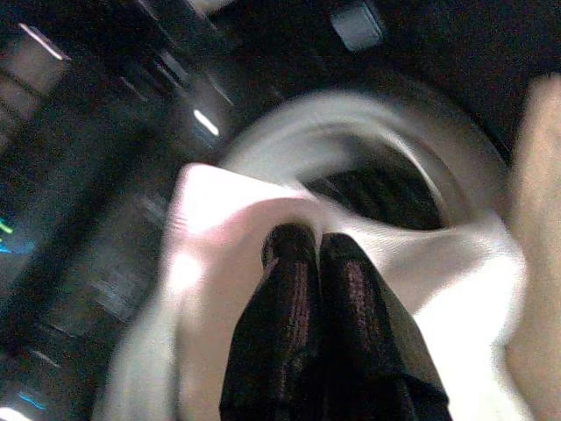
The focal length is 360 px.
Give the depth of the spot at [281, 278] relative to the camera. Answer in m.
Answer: 0.068 m.
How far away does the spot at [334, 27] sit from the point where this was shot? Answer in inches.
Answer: 13.8 in.
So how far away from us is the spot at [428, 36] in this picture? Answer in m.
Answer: 0.294 m.
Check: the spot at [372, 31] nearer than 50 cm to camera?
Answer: Yes.
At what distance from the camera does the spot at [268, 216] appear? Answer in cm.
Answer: 10.4 cm.
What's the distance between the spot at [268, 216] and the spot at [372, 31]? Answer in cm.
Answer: 29.5 cm.
